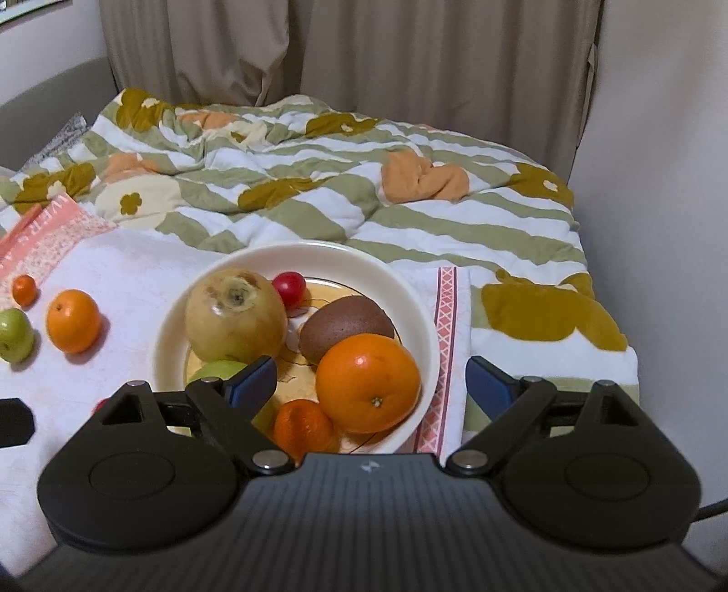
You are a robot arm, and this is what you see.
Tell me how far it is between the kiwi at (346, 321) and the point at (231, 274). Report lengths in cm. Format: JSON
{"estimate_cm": 8.1}

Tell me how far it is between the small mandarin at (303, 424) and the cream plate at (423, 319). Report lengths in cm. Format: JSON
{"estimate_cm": 10.8}

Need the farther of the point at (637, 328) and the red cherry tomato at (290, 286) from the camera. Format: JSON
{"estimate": "point at (637, 328)"}

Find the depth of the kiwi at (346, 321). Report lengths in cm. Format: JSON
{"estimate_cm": 21.7}

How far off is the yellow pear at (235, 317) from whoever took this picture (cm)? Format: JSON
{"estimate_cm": 19.2}

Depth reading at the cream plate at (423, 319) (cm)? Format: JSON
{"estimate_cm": 23.2}

